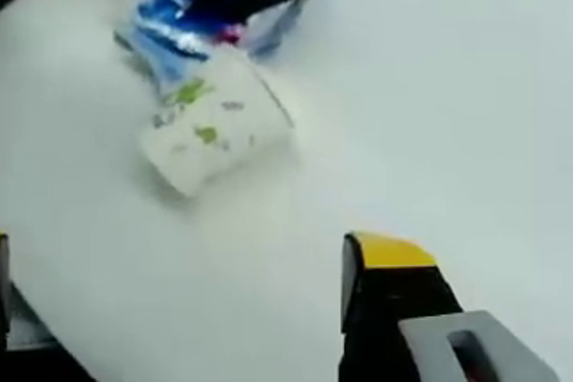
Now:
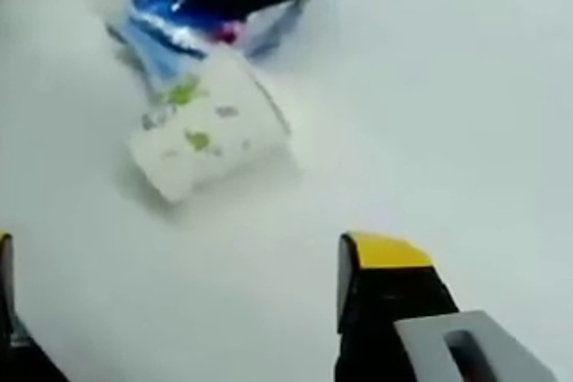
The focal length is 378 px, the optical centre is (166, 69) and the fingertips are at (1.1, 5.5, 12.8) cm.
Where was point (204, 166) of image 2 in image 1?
[214, 159]
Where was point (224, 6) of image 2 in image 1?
[226, 10]
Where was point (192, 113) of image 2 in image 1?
[200, 110]
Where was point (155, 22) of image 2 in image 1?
[161, 29]
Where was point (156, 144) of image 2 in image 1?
[167, 140]
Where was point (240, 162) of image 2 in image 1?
[247, 155]
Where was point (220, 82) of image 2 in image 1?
[225, 80]
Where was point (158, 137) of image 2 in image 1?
[168, 134]
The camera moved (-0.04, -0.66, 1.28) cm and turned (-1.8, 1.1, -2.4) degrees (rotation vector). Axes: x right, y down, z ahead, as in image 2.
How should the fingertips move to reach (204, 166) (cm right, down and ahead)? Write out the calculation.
Same point in image 1: (214, 159)
Lens distortion: small
With the camera's turn undone = (214, 159) rotated by (1.8, -1.1, 2.4) degrees = (203, 148)
Disparity in y = 148 - 166 = -18 px
Pixels from centre = 148 - 69 = 79 px
Depth = (focal length * move down - pixels from centre * move ahead) / disparity = (378 * (-0.66) - 79 * 1.28) / (-18) = (-249.48 - 101.12) / (-18) = -350.6 / (-18) = 19.5 cm
Right of the camera = (x - centre x) * depth / focal length = (204 - 166) * 19.5 / 378 = 2.0 cm
Down from the camera = (y - centre y) * depth / focal length = (166 - 69) * 19.5 / 378 = 5.0 cm
Offset = (right, down, depth) - fingertips = (2.0, 5.0, 19.5) - (1.1, 5.5, 12.8) = (0.9, -0.5, 6.7) cm
Would closing now pinch that exact spot? no
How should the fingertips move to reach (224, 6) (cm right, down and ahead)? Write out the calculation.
Same point in image 1: (226, 10)
Lens distortion: small
With the camera's turn undone = (226, 10) rotated by (1.8, -1.1, 2.4) degrees = (222, 0)
Disparity in y = 0 - 6 = -6 px, too small to triangulate
Depth by eye: about 27.6 cm
Right of the camera = (x - centre x) * depth / focal length = (224 - 166) * 27.6 / 378 = 4.2 cm
Down from the camera = (y - centre y) * depth / focal length = (6 - 69) * 27.6 / 378 = -4.6 cm
Offset = (right, down, depth) - fingertips = (4.2, -4.6, 27.6) - (1.1, 5.5, 12.8) = (3.1, -10.1, 14.8) cm
Would closing now pinch that exact spot? no
